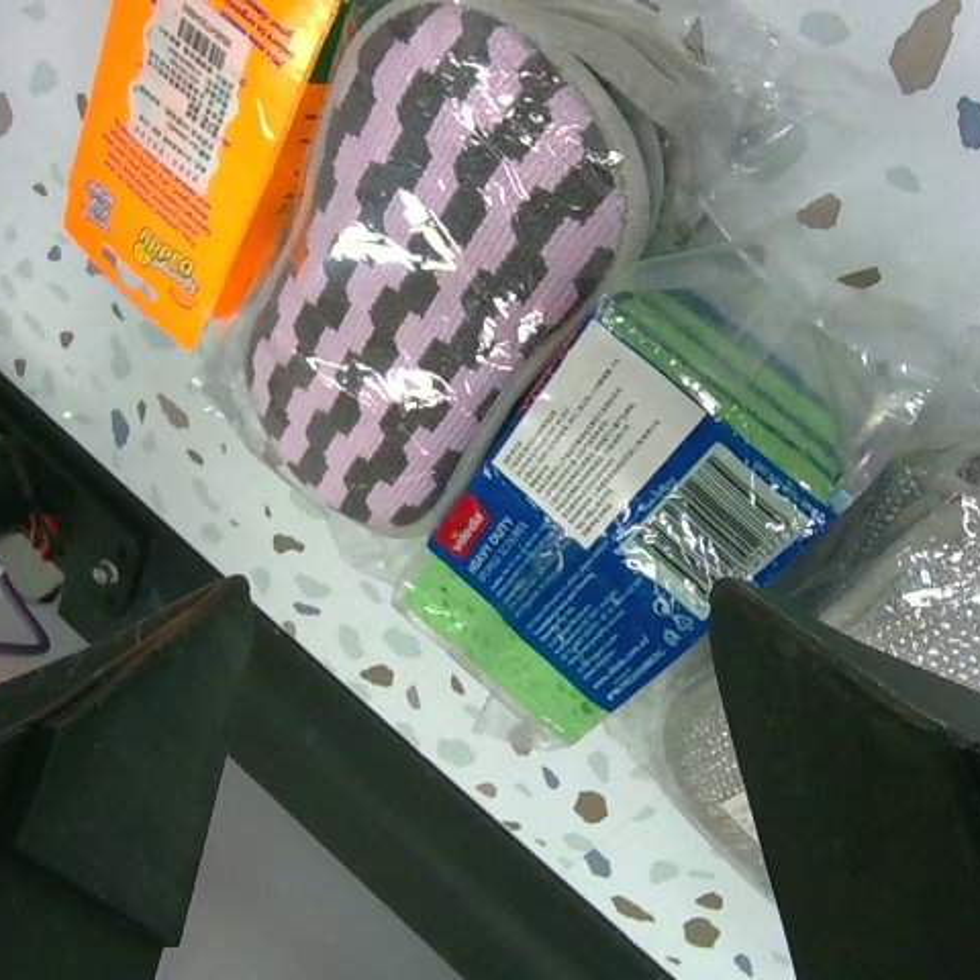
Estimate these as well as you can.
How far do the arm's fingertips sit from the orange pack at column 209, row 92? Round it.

7 inches.

